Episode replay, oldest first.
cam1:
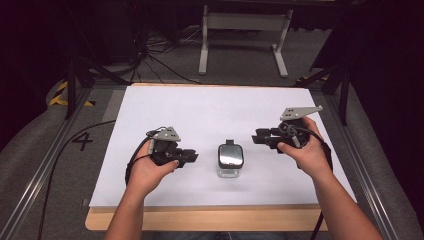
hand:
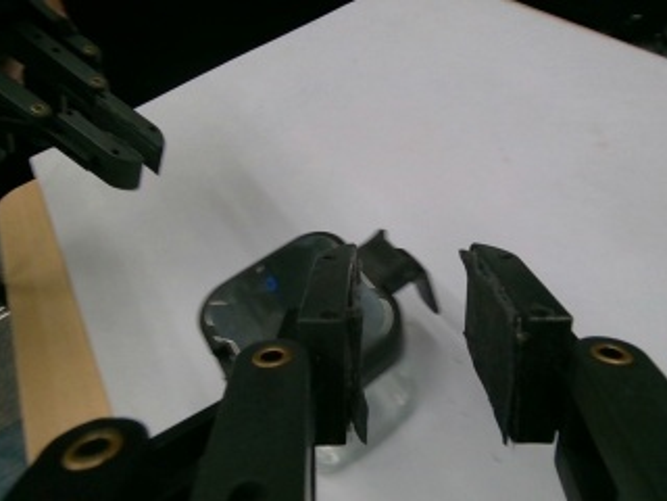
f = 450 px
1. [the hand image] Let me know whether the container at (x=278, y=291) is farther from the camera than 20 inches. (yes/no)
No
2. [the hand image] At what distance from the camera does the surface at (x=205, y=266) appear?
I'd estimate 13.3 inches.
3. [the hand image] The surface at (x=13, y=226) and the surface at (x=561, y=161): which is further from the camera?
My answer is the surface at (x=13, y=226).
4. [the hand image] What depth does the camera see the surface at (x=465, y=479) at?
I'd estimate 8.5 inches.
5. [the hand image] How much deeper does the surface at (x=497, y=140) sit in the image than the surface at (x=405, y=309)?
I'd say 2.9 inches.
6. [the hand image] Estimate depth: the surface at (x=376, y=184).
Roughly 13.8 inches from the viewpoint.
